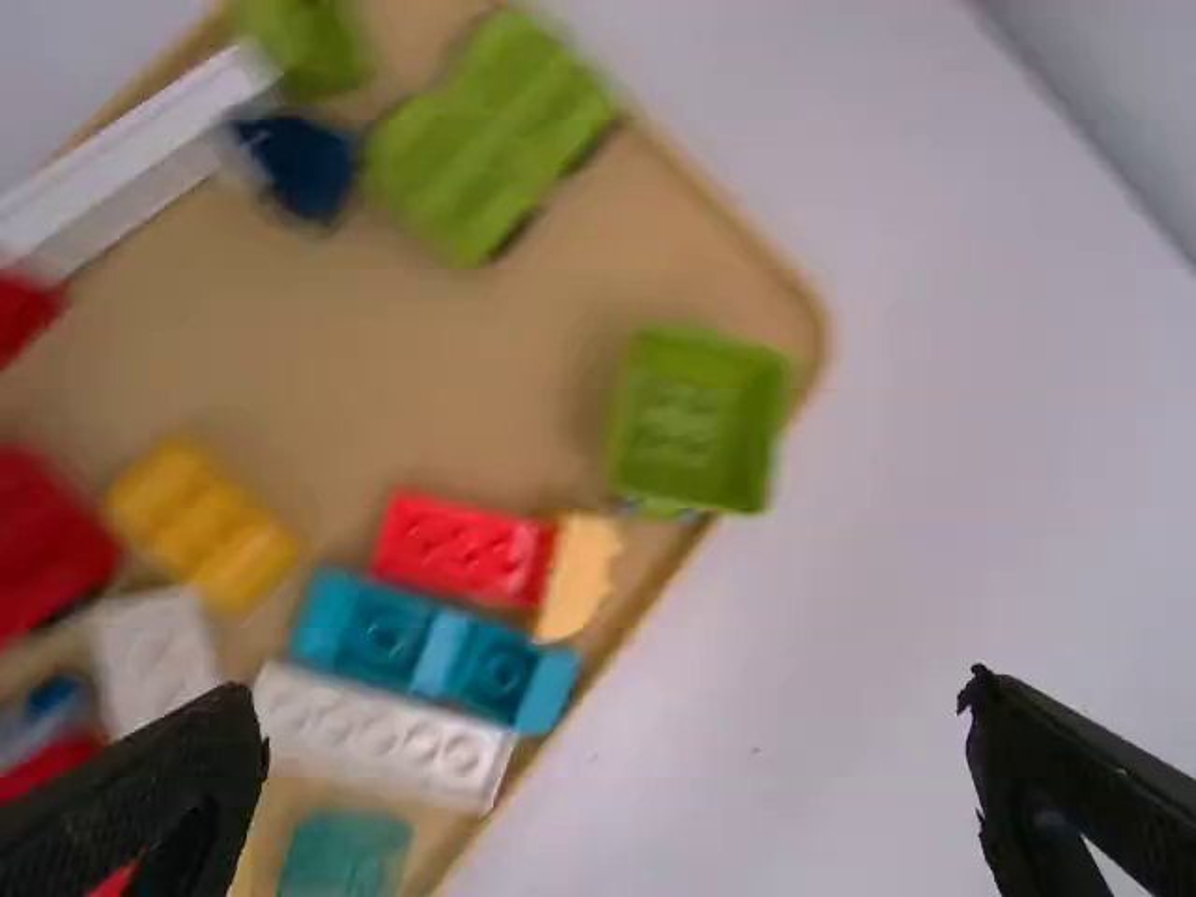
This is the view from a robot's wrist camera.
Operator: How long is the yellow block in actual size?
Robot: 0.062 metres.
